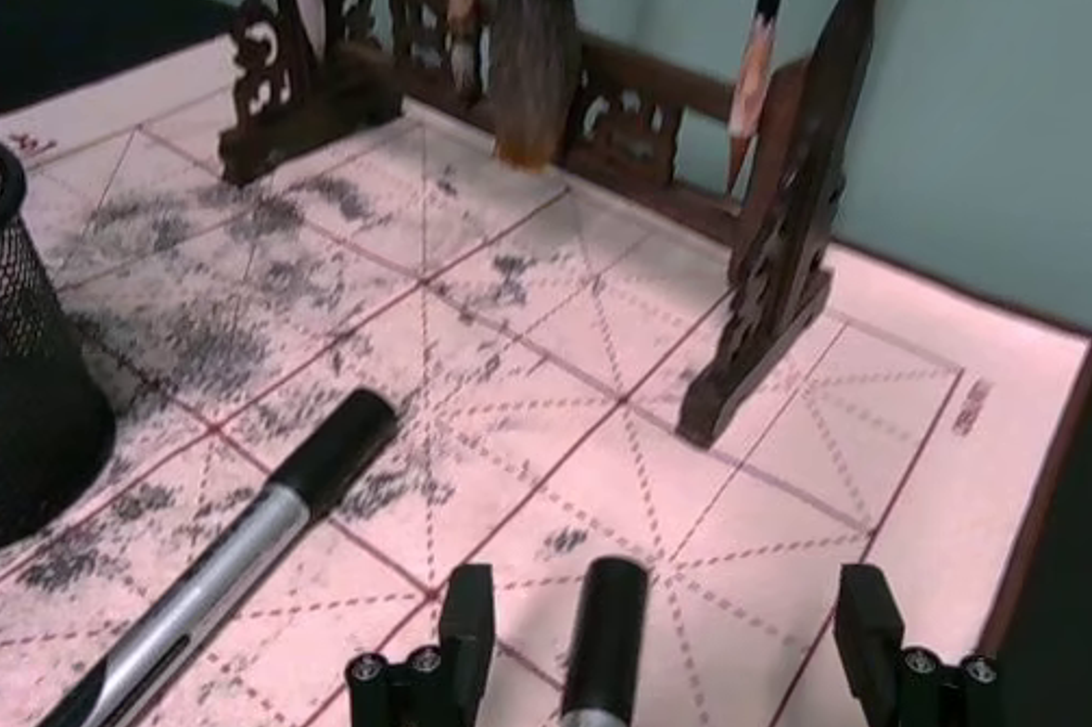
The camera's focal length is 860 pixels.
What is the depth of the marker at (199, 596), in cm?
23.7
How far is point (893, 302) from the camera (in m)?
0.367
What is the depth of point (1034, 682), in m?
0.241
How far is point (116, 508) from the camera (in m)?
0.256
